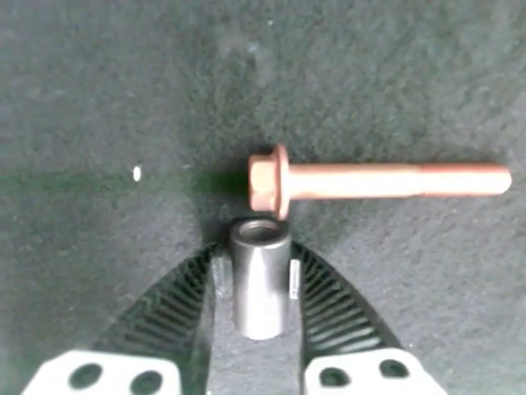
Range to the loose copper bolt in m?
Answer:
0.125
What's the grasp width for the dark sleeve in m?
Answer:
0.019
